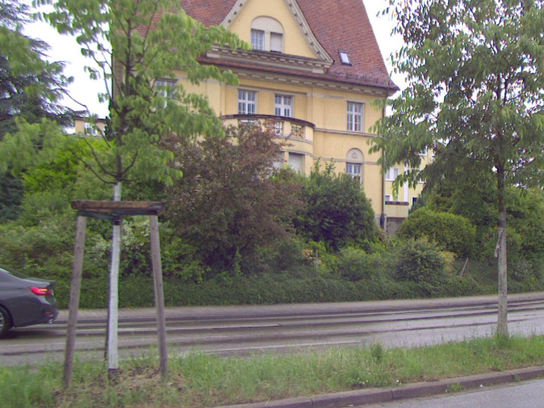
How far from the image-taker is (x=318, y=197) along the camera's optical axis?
22111mm

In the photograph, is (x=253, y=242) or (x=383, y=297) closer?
(x=253, y=242)

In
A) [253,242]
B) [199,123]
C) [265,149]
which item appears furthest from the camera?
[253,242]

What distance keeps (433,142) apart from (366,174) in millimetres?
21592

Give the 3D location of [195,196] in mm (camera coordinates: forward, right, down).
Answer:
(16479, -2247, -187)

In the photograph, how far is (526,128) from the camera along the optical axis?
663 cm

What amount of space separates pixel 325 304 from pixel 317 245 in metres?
4.40

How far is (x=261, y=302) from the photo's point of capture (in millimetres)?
16971

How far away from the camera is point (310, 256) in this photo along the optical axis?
2123cm

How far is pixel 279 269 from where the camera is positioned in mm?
19318

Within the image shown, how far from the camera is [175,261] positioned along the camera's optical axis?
1644 cm

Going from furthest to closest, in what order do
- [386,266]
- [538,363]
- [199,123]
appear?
[386,266]
[538,363]
[199,123]

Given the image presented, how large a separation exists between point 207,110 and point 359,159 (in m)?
25.5

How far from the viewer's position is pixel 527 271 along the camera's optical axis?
28.7m

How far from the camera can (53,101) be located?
5542 mm

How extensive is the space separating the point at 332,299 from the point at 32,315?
34.3 feet

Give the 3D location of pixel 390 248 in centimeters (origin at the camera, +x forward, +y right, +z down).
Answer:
(2481, 562, 200)

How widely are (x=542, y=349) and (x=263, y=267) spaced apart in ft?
41.2

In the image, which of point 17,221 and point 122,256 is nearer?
point 122,256

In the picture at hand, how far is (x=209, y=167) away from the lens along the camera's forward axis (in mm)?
17142

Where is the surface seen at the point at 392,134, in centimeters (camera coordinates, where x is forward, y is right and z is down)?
(738, 168, -92)

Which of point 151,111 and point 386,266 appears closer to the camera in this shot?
point 151,111

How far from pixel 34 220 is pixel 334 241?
11.2 m
